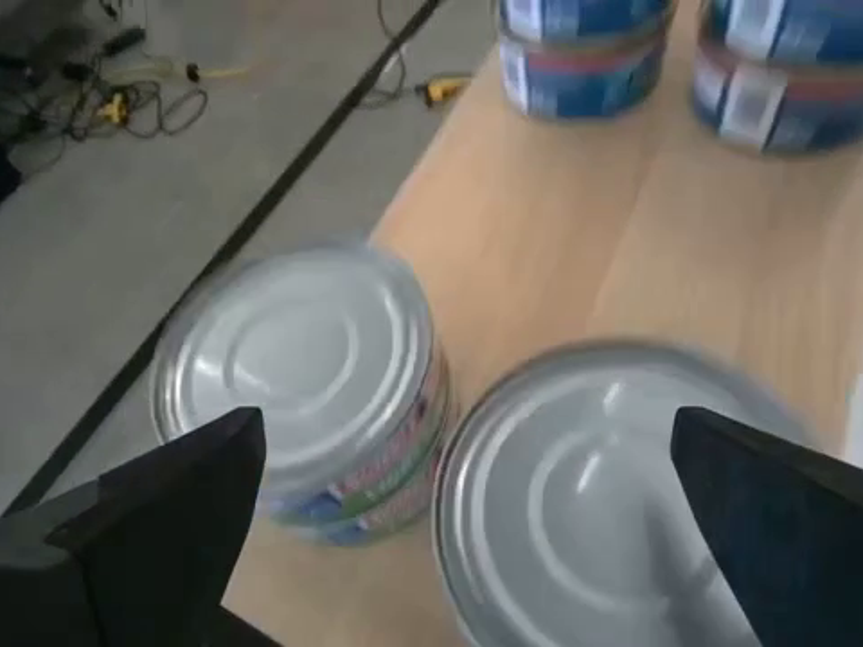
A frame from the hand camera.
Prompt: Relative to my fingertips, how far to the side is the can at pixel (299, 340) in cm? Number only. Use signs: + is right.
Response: -4.5

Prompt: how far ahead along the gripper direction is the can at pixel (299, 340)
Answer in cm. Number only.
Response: 6.0

